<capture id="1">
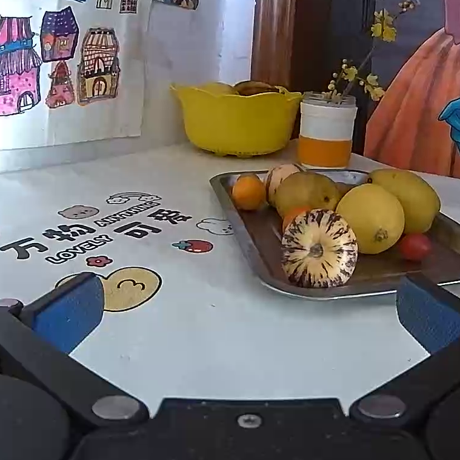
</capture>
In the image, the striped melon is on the right.
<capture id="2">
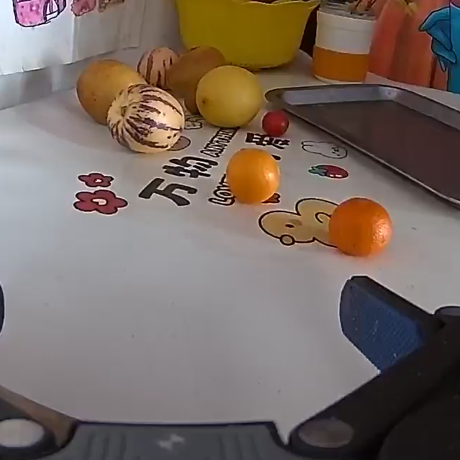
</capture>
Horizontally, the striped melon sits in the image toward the left.
